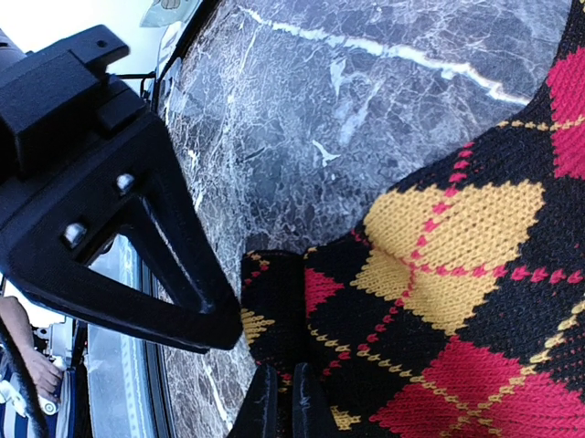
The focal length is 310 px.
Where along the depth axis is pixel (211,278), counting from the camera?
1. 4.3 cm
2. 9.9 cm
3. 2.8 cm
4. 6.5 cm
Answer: 2. 9.9 cm
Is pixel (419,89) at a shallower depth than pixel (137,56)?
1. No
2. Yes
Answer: 2. Yes
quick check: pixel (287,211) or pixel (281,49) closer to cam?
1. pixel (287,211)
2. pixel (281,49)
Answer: 1. pixel (287,211)
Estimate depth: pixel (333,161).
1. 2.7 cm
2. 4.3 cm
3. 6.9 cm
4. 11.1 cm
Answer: 4. 11.1 cm
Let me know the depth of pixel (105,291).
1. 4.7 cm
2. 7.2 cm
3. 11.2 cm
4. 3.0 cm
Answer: 2. 7.2 cm
